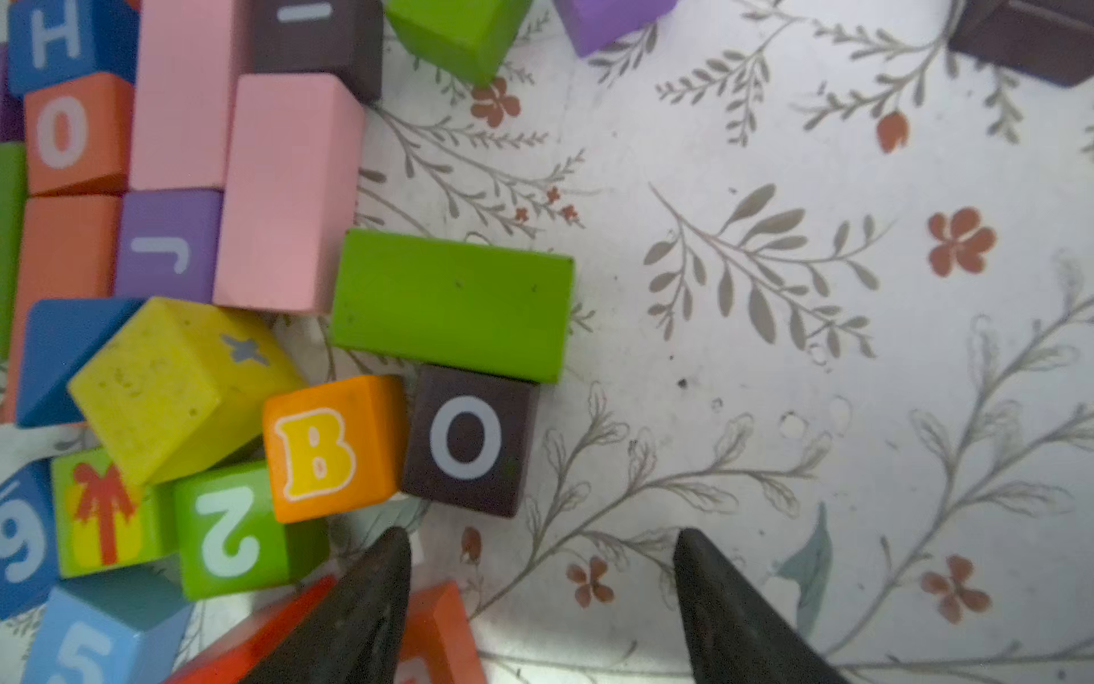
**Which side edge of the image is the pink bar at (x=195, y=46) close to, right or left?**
Left.

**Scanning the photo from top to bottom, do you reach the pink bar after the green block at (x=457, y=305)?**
No.

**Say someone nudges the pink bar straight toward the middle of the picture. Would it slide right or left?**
Right.

